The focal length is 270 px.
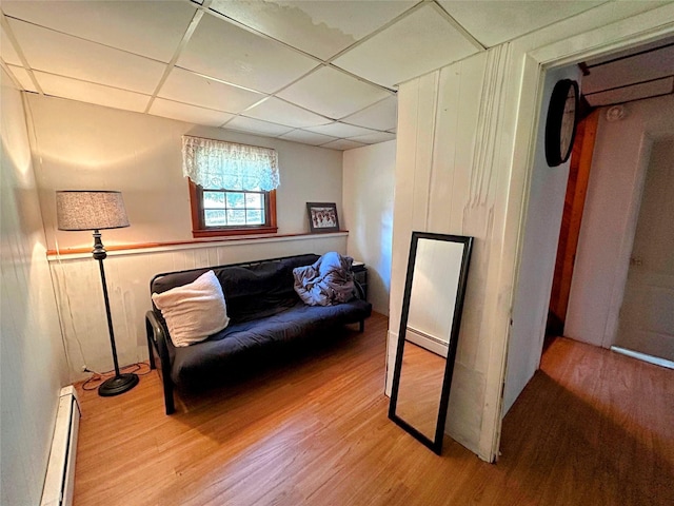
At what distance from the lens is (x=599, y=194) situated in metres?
2.66

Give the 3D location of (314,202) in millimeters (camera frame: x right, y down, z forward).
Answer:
(-300, -663, 3643)

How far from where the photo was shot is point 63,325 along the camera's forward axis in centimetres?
213

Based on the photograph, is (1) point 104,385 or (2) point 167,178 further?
(2) point 167,178

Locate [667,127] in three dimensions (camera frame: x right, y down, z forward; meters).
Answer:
(2.74, -1.05, 2.28)

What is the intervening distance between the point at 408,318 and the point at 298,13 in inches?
66.7

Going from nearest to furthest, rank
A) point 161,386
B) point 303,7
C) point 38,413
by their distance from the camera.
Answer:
point 303,7 < point 38,413 < point 161,386

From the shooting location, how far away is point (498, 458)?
5.13 ft

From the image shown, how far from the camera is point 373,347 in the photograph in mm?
2758

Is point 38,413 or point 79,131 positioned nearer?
point 38,413

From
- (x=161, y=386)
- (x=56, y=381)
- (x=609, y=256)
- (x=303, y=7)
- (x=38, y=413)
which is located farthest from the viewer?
(x=609, y=256)

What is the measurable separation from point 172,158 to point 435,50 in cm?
235

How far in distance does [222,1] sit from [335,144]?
2479 millimetres

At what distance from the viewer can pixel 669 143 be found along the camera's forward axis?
236 cm

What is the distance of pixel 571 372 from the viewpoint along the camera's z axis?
7.77 ft

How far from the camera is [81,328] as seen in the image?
2.21 metres

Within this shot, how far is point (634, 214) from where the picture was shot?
8.25ft

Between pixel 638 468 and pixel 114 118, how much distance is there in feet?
13.8

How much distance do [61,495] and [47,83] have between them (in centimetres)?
231

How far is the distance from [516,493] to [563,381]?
51.8 inches

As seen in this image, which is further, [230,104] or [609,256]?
[609,256]

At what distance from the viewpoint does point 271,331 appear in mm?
2242

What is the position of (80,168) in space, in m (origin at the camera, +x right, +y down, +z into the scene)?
(-1.99, -0.66, 2.13)
